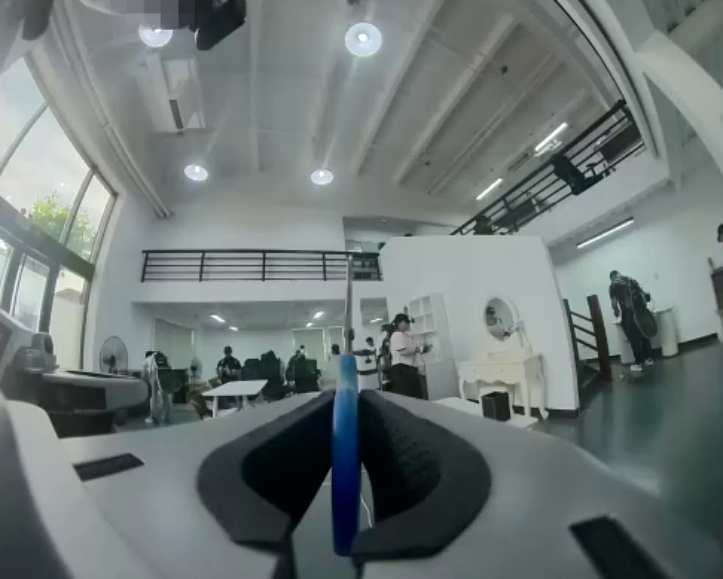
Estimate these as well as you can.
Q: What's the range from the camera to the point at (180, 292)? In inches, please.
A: 160.3 inches.
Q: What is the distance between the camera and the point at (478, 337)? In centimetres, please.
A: 299.7 centimetres.
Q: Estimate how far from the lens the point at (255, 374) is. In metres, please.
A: 3.820 metres.
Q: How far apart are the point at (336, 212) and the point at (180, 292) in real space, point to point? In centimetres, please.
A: 444.9 centimetres.
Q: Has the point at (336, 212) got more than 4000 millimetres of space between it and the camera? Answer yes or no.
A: Yes.
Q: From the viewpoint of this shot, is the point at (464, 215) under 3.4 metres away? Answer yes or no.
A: No.
